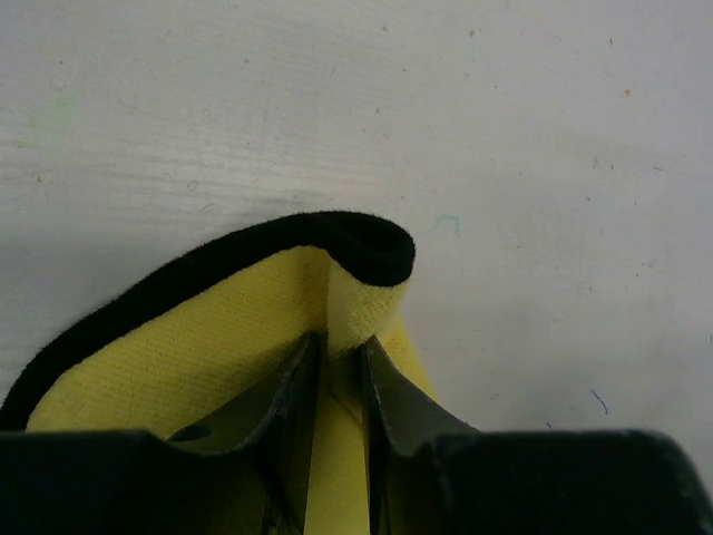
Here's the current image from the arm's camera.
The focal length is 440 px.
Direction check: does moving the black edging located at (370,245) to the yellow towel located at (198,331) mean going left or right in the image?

left

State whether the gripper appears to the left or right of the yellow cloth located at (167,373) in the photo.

right

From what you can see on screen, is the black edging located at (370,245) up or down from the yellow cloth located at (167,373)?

up

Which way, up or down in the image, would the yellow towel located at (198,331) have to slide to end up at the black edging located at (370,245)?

up

